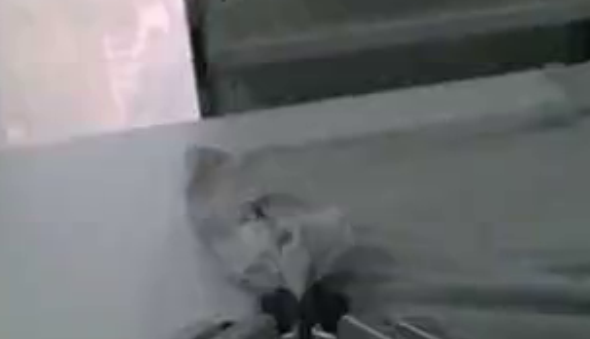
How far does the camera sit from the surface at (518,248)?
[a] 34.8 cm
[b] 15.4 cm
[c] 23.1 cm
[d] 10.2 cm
a
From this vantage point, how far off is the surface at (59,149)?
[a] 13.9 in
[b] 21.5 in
b
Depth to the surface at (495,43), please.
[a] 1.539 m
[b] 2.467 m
a
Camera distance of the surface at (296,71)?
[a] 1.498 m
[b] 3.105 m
a
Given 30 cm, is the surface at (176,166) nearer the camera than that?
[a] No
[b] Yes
a
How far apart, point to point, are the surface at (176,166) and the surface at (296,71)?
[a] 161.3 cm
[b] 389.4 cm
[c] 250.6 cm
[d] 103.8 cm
d
